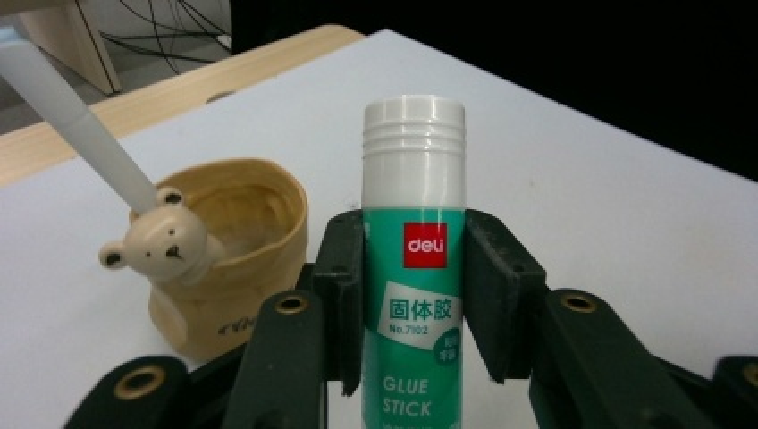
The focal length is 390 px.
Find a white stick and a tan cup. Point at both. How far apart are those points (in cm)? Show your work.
White stick: at (27, 70), depth ≈ 11.7 cm
Tan cup: at (244, 193), depth ≈ 20.9 cm
Difference in the image plane ≈ 4.7 cm
Depth difference = 20.9 - 11.7 = 9.2 cm
Distance = √(difference in the image plane² + depth difference²) = √(4.7² + 9.2²) = 10.3 cm
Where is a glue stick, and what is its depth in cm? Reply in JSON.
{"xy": [413, 127], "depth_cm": 8.1}
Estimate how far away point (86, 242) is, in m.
0.247
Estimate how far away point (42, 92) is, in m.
0.121
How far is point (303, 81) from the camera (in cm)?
41.3
